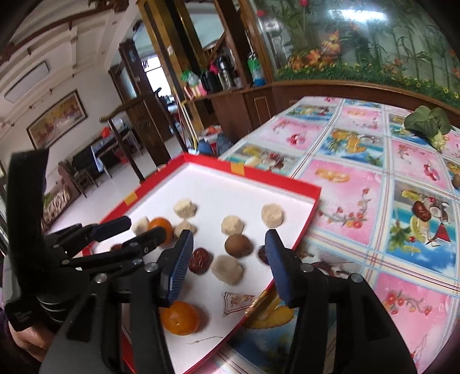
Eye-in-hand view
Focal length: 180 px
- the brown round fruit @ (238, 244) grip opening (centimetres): 3
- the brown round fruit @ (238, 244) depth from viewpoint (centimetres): 16
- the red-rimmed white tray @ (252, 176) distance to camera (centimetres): 23
